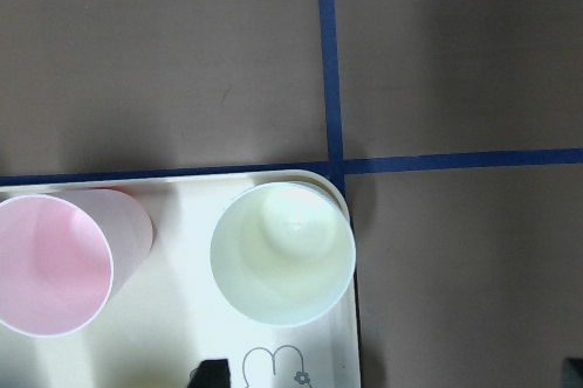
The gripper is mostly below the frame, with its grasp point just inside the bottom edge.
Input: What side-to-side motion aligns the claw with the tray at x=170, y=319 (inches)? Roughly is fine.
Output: 6 inches left, more or less.
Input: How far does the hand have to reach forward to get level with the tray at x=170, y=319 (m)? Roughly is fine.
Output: 0.20 metres along the approach axis.
